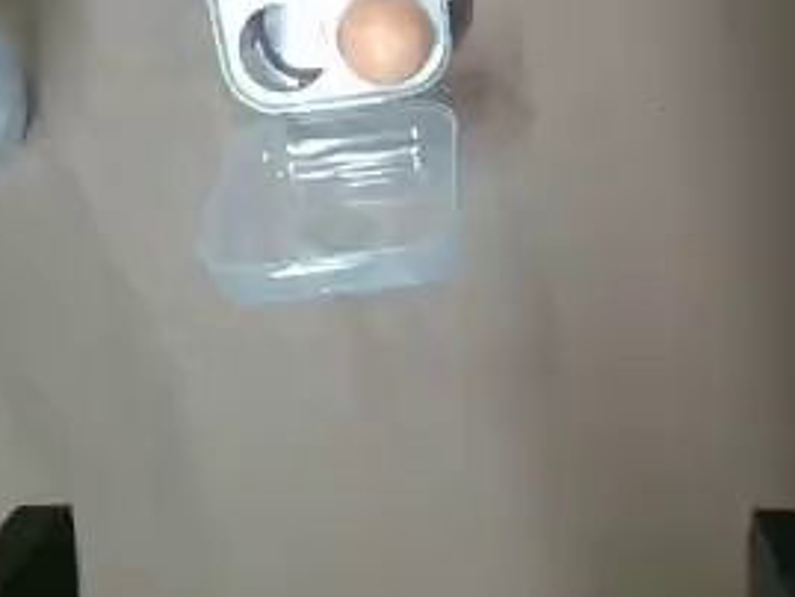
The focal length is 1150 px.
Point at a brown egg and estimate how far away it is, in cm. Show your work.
Location: (388, 33)
Edge pixels: (351, 2), (418, 69)
Span in pixels = sqrt((418 - 351)^2 + (69 - 2)^2) = 95 px
Actual span: about 4.0 cm
Depth = focal length * actual span / span in pixels = 1150 * 4.0 / 95 = 48.4 cm
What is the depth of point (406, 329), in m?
0.576
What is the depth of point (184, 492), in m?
0.605
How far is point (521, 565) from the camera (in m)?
0.609
